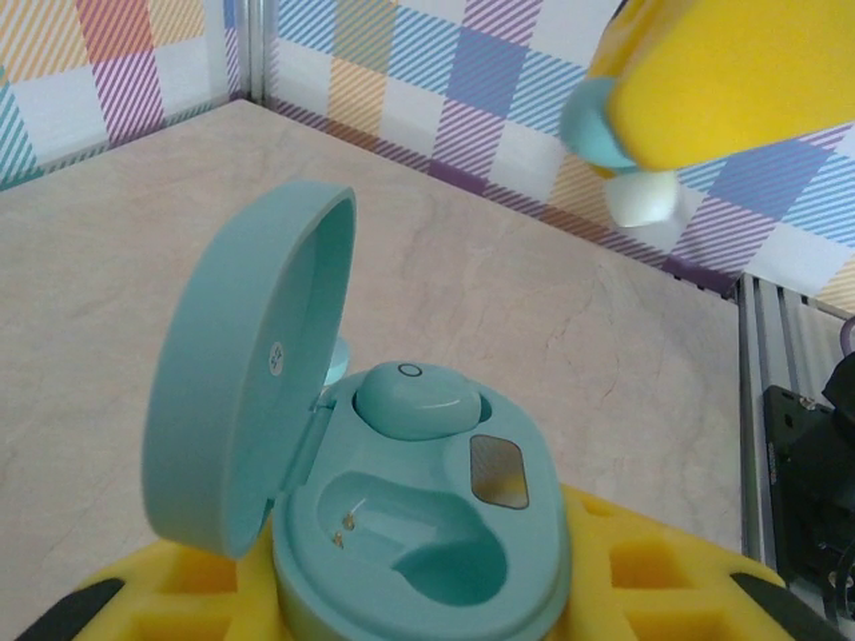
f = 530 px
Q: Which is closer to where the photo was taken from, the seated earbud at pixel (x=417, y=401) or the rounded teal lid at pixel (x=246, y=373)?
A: The rounded teal lid
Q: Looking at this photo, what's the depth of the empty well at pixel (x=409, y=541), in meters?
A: 0.069m
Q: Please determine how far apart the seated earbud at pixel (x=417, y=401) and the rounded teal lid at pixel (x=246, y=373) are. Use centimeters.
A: 3.7cm
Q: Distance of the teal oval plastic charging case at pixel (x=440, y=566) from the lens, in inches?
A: 2.7in
